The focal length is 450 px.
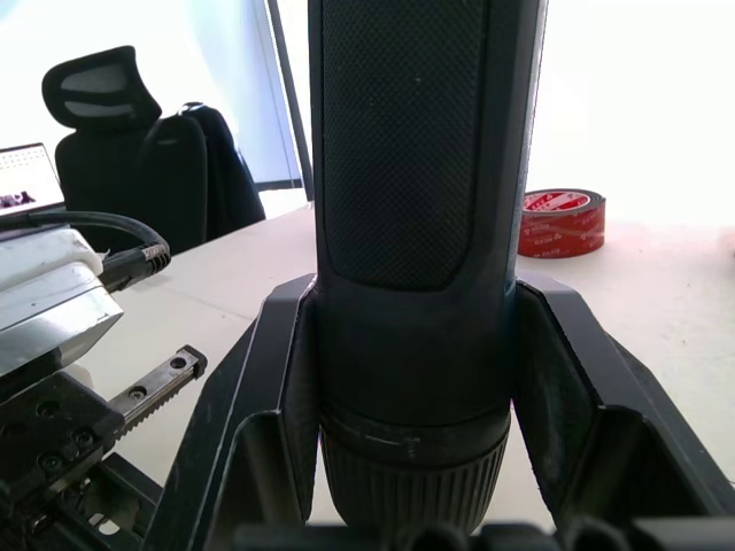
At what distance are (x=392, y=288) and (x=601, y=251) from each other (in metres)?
0.490

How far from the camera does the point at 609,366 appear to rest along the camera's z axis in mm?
61

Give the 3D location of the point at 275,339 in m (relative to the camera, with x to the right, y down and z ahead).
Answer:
(-0.014, 0.011, 0.070)

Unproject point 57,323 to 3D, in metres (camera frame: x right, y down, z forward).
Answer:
(-0.064, 0.011, 0.092)

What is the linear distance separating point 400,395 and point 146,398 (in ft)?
0.350

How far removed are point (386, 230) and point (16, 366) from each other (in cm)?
8.6

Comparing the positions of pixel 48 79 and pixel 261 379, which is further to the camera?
pixel 48 79

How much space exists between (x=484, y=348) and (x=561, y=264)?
0.443 meters

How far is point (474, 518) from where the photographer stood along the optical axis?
89mm

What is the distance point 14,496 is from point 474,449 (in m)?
0.111

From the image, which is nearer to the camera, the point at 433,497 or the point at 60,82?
the point at 433,497

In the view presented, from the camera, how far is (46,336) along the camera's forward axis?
0.299 ft

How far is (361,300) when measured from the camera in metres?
0.072

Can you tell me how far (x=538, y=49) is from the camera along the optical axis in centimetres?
6.3

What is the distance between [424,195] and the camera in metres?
0.065

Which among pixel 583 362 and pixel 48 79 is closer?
pixel 583 362

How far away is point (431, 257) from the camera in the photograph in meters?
0.067

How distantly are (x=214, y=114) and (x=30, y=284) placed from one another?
1.090 metres

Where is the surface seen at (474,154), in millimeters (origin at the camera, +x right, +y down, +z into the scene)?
(15, -17, 63)

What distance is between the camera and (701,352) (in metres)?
0.304

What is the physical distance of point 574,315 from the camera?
0.231 ft
